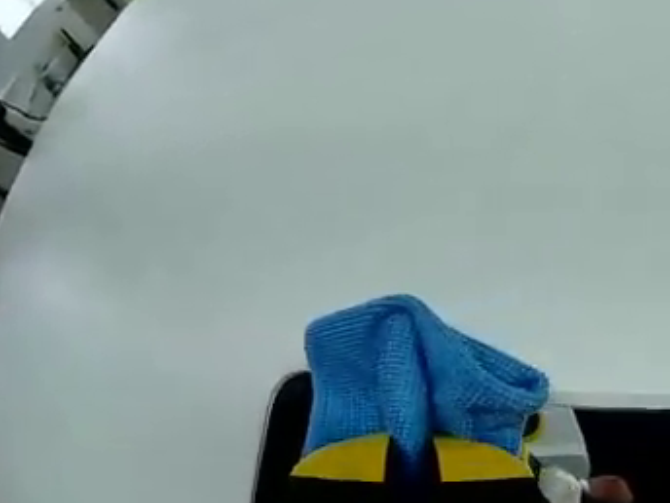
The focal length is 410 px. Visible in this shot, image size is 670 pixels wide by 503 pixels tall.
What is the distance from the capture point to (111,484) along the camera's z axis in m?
0.180

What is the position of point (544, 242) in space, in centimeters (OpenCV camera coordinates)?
(7.7, -0.3, 13.8)

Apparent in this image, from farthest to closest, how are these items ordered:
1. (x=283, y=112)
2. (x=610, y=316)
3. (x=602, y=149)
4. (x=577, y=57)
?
(x=283, y=112), (x=577, y=57), (x=602, y=149), (x=610, y=316)

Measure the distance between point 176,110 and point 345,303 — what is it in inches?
8.74

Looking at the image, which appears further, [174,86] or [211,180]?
[174,86]

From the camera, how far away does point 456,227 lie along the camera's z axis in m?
0.156

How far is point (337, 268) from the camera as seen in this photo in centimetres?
17.1

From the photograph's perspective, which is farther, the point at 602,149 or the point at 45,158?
the point at 45,158

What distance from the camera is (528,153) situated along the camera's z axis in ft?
0.508

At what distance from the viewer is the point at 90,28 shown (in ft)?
10.181

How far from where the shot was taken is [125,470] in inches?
7.06

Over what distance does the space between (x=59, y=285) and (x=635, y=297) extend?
365 millimetres

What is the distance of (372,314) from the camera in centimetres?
11.4

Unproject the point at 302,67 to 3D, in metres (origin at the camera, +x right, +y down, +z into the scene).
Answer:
(-0.023, -0.116, 0.241)

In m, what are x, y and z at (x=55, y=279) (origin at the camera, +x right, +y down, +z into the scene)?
(-0.233, 0.022, 0.282)

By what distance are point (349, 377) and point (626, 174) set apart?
0.132 metres

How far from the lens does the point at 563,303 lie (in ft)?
0.415

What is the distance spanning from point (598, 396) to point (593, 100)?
0.130m

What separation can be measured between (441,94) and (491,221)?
7.6 cm

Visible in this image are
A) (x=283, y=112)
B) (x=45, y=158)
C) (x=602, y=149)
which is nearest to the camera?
(x=602, y=149)

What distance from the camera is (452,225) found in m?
0.157

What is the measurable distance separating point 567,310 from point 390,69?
156 millimetres

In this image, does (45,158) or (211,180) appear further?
(45,158)
